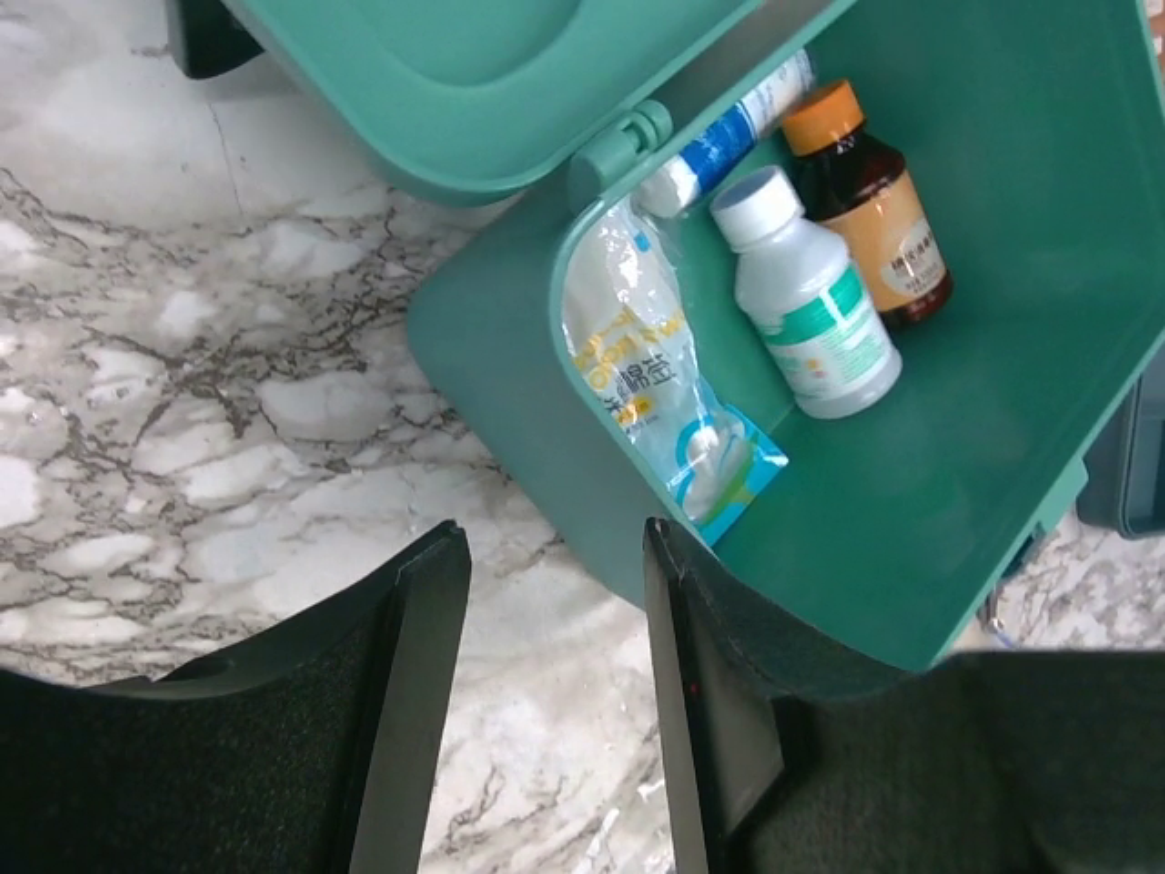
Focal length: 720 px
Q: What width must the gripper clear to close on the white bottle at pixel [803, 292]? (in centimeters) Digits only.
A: 4.2
